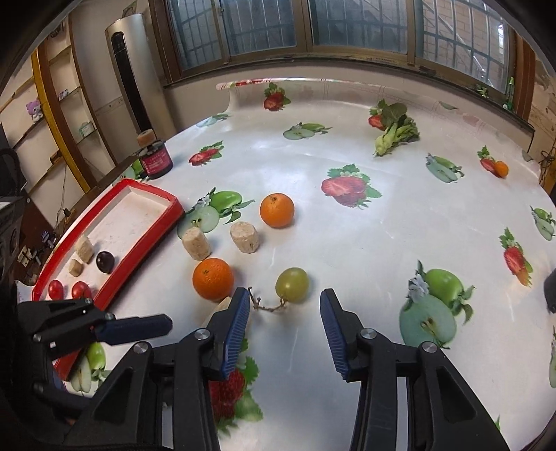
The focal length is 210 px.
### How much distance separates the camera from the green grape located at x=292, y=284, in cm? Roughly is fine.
About 16 cm.

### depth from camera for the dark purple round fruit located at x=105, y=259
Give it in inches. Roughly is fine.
It's roughly 8 in from the lens.

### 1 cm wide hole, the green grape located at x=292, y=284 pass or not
No.

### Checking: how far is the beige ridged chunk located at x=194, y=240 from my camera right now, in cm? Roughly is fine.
The depth is 19 cm.

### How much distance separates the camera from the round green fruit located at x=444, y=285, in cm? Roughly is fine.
16 cm, roughly.

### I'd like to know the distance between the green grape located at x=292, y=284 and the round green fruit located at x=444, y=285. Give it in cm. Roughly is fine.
They're about 15 cm apart.

